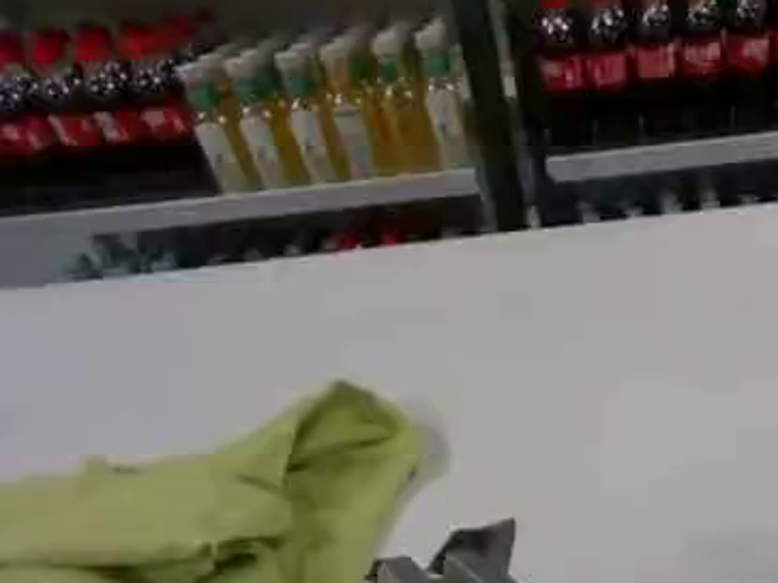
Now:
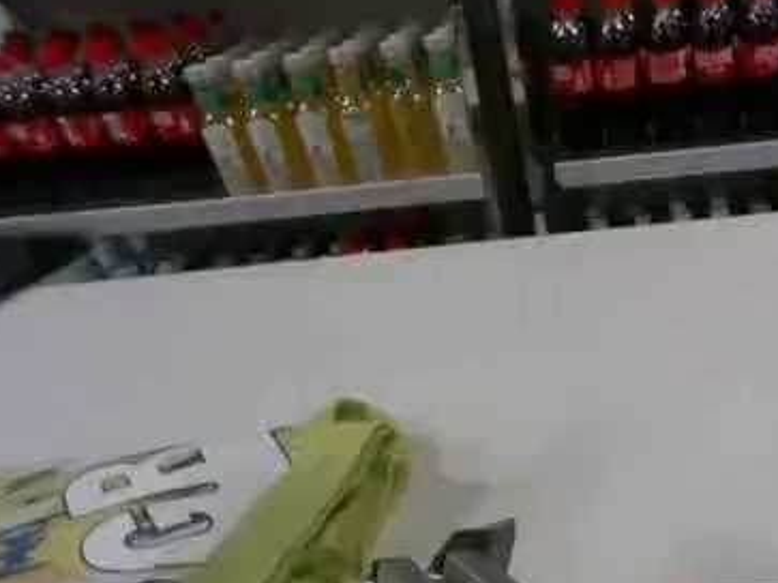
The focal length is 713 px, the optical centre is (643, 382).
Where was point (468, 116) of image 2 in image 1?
[460, 113]
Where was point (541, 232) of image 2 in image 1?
[533, 226]
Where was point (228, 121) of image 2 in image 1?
[220, 119]
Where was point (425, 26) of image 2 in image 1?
[416, 23]
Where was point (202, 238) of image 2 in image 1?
[195, 237]
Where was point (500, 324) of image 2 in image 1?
[499, 317]
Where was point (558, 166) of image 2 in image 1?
[549, 160]
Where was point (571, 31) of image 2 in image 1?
[560, 27]
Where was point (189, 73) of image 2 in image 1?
[181, 72]
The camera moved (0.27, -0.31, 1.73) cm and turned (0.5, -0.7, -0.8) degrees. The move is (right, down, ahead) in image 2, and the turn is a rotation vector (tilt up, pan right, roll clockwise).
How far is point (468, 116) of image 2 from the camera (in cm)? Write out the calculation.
In image 1: (460, 113)
Lens distortion: small
With the camera's turn undone = (460, 113) rotated by (-0.5, 0.7, 0.8) degrees = (474, 118)
Shift in x = 474 - 468 = 6 px, too small to triangulate
Estimated depth: about 108.8 cm
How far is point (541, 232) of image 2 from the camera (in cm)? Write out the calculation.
In image 1: (533, 226)
Lens distortion: small
With the camera's turn undone = (533, 226) rotated by (-0.5, 0.7, 0.8) degrees = (544, 231)
Shift in x = 544 - 541 = 3 px, too small to triangulate
Estimated depth: about 107.5 cm
